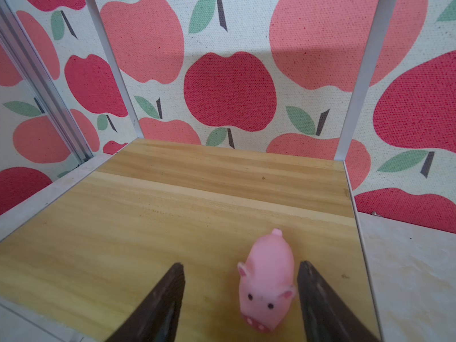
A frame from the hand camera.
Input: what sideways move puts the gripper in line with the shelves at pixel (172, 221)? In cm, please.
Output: left: 6
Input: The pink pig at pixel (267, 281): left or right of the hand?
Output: right
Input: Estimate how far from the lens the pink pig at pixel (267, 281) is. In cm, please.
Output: 10
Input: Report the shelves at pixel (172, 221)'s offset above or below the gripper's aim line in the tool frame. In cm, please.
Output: down: 3
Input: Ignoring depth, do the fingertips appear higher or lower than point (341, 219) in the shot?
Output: lower
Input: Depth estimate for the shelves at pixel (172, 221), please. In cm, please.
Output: 17
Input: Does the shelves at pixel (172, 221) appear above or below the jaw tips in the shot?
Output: above
